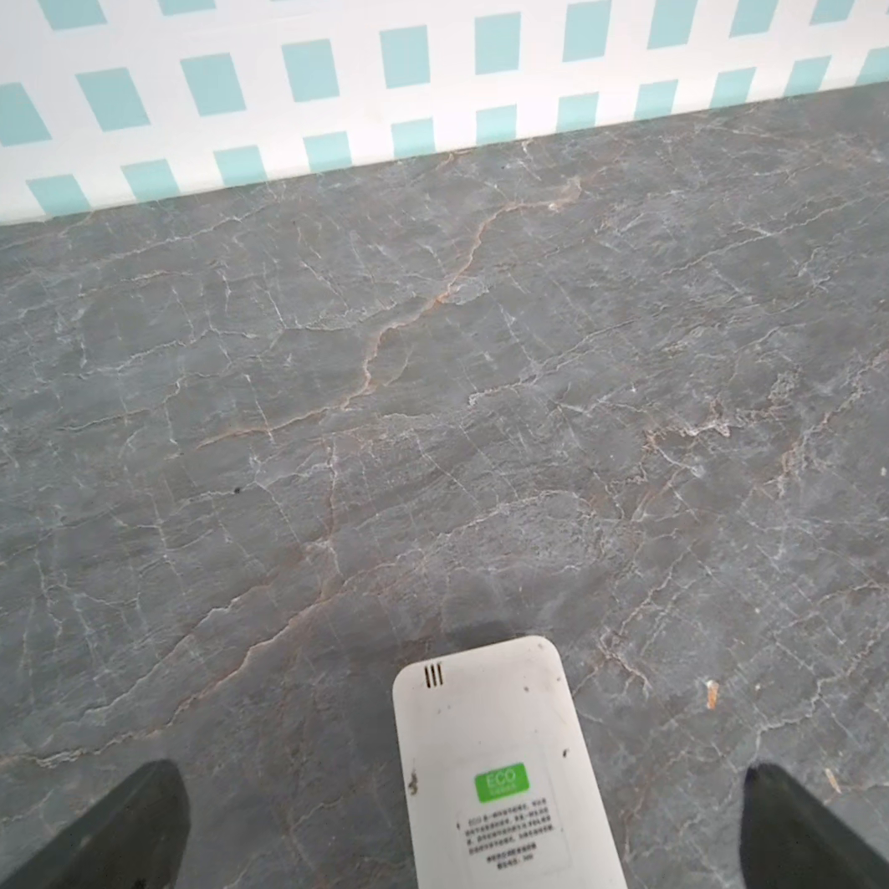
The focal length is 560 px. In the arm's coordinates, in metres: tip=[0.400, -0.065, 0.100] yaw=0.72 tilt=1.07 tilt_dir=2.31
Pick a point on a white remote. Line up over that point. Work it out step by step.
White remote: at (508, 820)
Going straight down, the gripper lands at: (459, 841)
Gap right in the picture: about 0.014 m
Gap up in the picture: about 0.004 m
Picture right, in the arm's axes = (cos(yaw), sin(yaw)) = (cos(0.72), sin(0.72)) = (0.752, 0.659)
Picture up, in the arm's axes = (-sin(yaw), cos(yaw)) = (-0.659, 0.752)
Move = gap right * picture right + gap up * picture up = 0.014 * (0.752, 0.659) + 0.004 * (-0.659, 0.752) = (0.008, 0.012) m
New position = tip + move = (0.400, -0.065) + (0.008, 0.012) = (0.408, -0.053) m
Distance to move = sqrt(0.008^2 + 0.012^2) = 0.014 m
Already lined up (within 0.02 m)? 0.014 < 0.02, so yes
